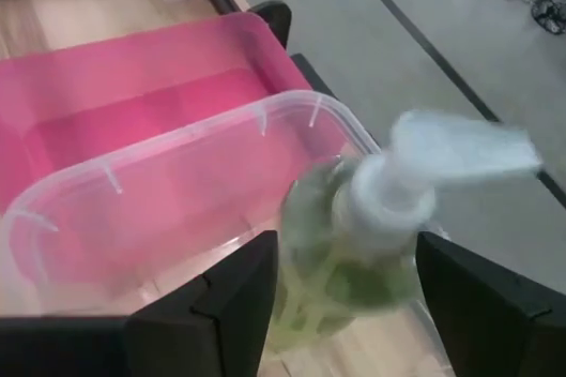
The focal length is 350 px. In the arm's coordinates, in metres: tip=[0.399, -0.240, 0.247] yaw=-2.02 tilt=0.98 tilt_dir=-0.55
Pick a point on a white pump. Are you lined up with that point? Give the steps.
White pump: pixel (442, 152)
Spot straight below the gripper: (346, 246)
Gap right in the image ~ 0.015 m
Gap up in the image ~ 0.007 m
Image right, in the arm's axes = (cos(yaw), sin(yaw)) = (cos(-2.02), sin(-2.02)) = (-0.434, -0.901)
Image up, in the arm's axes = (-sin(yaw), cos(yaw)) = (0.901, -0.434)
Move = gap right * image right + gap up * image up = 0.015 * (-0.434, -0.901) + 0.007 * (0.901, -0.434) = (0.000, -0.017) m
Goal = tip + move = (0.399, -0.240) + (0.000, -0.017) = (0.399, -0.257) m
Distance to move = sqrt(0.000**2 + (-0.017)**2) = 0.017 m
Lined up (within 0.02 m)? 0.017 < 0.02, so yes
